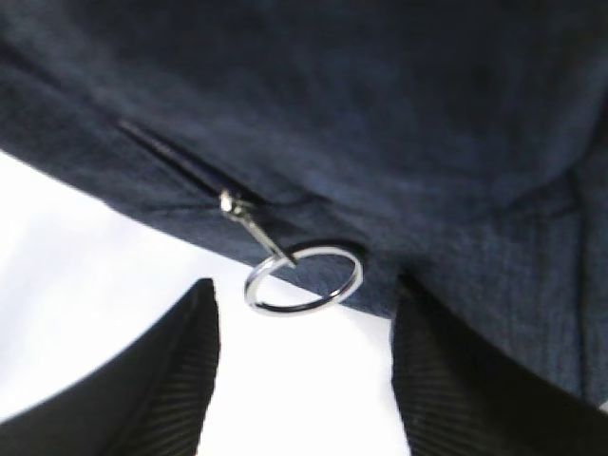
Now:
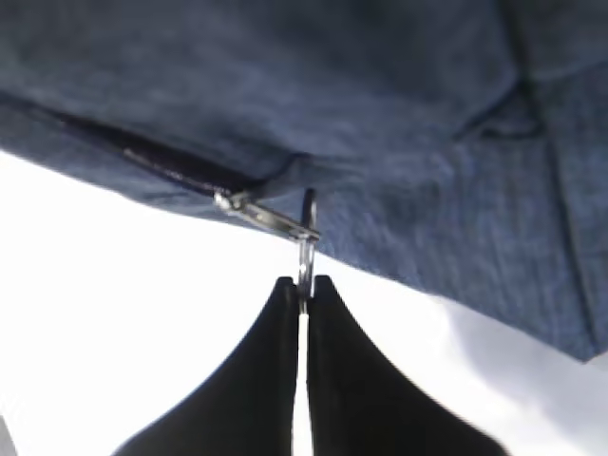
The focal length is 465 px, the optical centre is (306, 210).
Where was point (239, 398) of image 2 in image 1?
on the gripper
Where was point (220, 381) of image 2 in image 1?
on the gripper
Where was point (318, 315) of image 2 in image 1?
on the gripper
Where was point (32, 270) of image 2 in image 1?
[8, 241]
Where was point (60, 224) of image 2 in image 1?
[43, 199]
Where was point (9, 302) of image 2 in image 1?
out of view
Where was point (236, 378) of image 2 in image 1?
on the gripper
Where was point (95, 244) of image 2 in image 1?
[80, 222]
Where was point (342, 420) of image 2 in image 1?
on the gripper
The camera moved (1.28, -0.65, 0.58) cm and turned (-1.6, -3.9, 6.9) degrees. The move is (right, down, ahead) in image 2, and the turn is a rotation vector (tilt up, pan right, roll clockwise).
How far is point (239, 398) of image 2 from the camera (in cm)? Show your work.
Same point in image 1: it moves with the camera, so can't triangulate
Estimated depth ≈ 6.9 cm
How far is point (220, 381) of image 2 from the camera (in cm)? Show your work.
Same point in image 1: it moves with the camera, so can't triangulate
Estimated depth ≈ 7.3 cm
